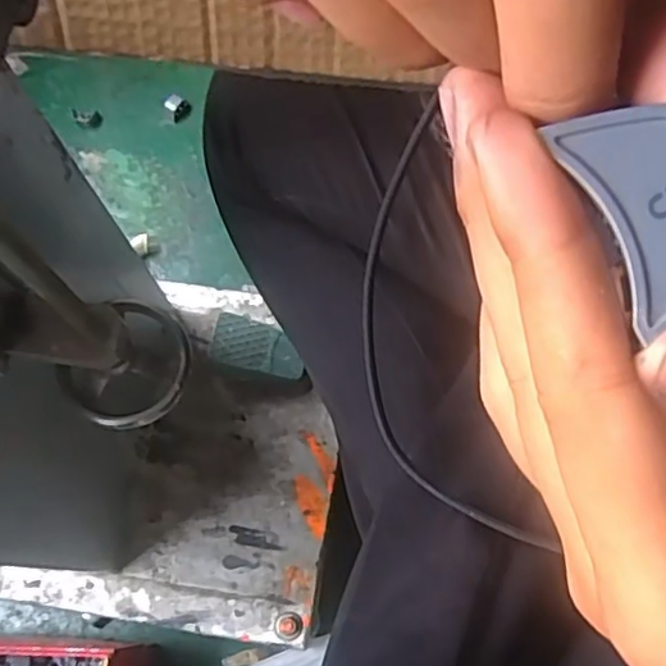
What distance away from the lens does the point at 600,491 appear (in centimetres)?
11.3

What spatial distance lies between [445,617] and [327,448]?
536 mm

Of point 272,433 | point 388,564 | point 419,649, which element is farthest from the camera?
point 272,433

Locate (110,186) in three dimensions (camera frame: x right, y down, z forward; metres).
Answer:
(-0.326, -0.205, 1.117)

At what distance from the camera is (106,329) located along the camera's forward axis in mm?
471

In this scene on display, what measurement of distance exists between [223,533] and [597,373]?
2.487 feet

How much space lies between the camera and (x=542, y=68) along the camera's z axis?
0.114m

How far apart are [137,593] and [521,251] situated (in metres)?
0.811

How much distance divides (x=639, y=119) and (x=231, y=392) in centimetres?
77.8

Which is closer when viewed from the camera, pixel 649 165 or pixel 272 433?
pixel 649 165

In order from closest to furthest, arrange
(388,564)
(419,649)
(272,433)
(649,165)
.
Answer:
(649,165) → (419,649) → (388,564) → (272,433)

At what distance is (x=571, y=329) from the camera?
11.3cm

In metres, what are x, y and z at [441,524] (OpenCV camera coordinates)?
(0.058, 0.105, 0.373)

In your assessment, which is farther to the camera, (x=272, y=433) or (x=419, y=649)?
(x=272, y=433)

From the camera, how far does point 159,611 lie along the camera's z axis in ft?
2.644

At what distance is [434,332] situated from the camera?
0.430 meters

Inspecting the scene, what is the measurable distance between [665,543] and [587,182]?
59 mm

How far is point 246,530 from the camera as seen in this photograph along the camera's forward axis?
2.684 feet

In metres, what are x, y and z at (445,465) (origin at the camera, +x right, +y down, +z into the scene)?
(0.064, 0.078, 0.401)

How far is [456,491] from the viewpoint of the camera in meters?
0.393

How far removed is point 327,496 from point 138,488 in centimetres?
21.9

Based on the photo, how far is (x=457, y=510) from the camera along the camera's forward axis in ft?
1.215
